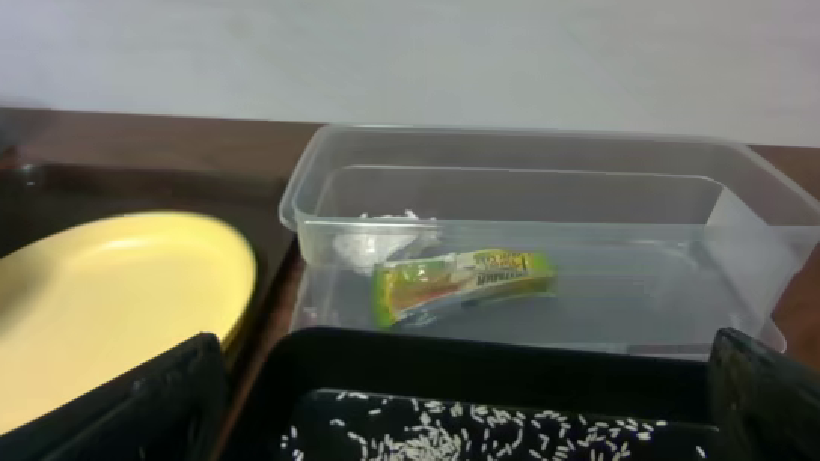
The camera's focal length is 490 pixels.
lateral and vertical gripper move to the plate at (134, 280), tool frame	229mm left and 125mm down
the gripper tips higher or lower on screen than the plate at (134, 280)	lower
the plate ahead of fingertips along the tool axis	213mm
